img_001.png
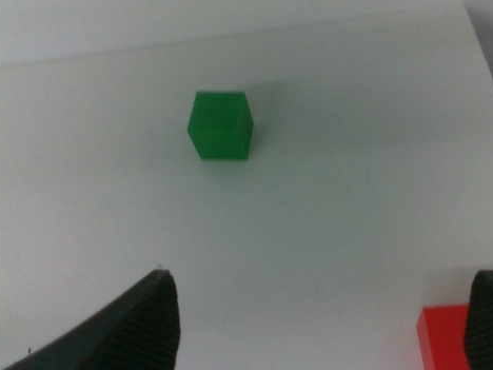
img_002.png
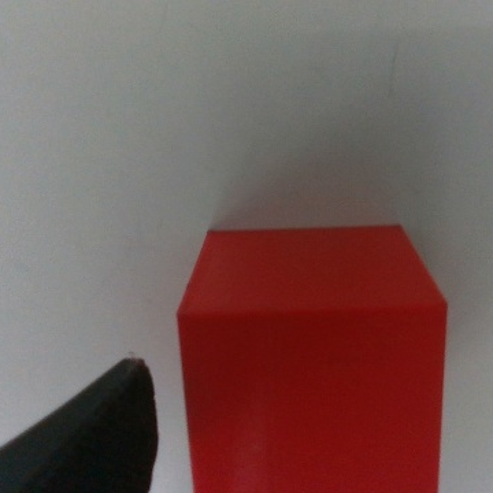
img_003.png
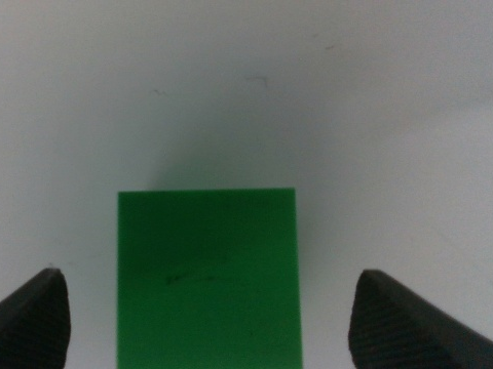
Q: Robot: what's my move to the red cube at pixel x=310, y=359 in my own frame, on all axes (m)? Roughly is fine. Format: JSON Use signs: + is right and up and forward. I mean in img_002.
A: {"right_m": -0.01, "up_m": 0.01, "forward_m": 0.00}
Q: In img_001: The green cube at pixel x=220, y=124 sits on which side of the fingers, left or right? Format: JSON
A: {"answer": "left"}
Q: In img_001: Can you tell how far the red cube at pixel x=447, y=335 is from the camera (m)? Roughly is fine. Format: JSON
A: {"answer_m": 0.33}
